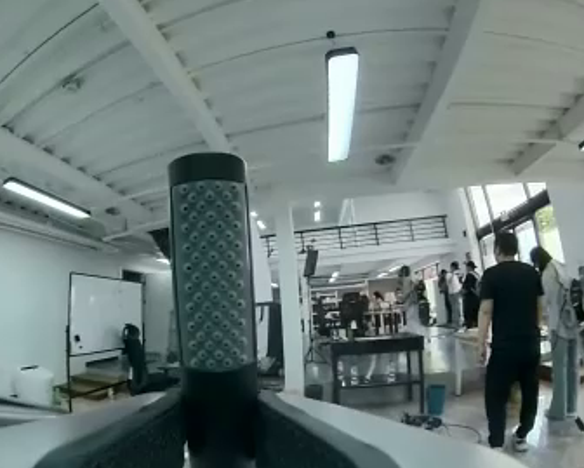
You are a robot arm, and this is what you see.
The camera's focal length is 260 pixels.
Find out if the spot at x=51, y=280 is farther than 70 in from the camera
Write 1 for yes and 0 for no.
1
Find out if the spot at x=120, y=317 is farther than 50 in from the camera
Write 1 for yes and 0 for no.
1
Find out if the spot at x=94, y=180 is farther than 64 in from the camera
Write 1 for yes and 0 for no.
1
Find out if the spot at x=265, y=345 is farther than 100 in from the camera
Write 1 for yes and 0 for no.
1
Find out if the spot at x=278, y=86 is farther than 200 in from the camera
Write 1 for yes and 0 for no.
0
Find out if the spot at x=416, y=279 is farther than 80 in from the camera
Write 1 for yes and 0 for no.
1
